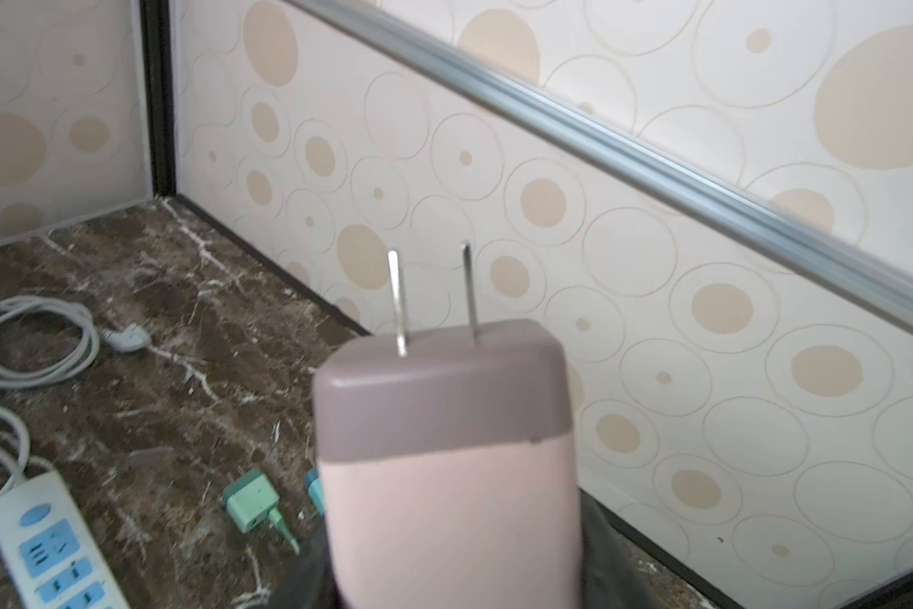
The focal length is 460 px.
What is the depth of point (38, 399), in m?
0.508
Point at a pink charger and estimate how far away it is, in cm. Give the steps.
Position in the image: (442, 414)
Edge pixels: (318, 466), (573, 437)
Apparent size = √((573 − 318)² + (466 − 437)²) = 257 px
Real size ≈ 4.1 cm
Depth = focal length × real size ÷ apparent size = 460 × 4.1 ÷ 257 = 7.3 cm
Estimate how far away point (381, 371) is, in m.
0.072
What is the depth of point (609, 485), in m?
0.658
